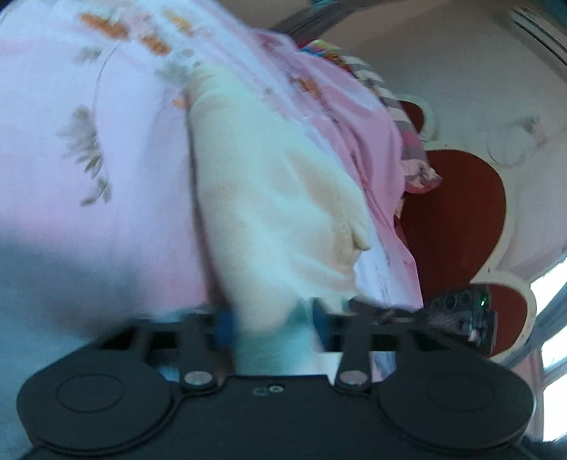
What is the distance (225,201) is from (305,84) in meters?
0.695

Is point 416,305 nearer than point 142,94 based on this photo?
No

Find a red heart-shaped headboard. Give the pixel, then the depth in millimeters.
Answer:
[460,212], 942 millimeters

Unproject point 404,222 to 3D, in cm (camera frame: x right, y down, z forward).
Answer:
(55.7, -8.3, 109.0)

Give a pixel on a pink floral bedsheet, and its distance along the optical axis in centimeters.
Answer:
(88, 141), 8.9 centimeters

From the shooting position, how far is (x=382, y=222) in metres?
0.804

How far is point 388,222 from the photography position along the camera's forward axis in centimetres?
82.3

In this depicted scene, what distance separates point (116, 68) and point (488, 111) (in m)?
1.565

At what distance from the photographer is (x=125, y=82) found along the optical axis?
12.3cm

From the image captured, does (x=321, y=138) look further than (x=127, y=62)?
Yes

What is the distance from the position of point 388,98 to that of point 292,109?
22.30 inches

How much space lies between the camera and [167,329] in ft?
0.271

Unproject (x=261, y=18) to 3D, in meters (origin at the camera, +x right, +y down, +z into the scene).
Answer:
(-0.117, -1.350, 1.163)

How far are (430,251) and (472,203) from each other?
298 mm

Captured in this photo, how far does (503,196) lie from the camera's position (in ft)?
2.709

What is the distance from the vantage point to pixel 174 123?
0.517ft

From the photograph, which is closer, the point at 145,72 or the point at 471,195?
the point at 145,72

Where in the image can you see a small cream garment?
(269, 197)

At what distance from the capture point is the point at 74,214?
0.246ft

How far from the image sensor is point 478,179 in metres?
0.906
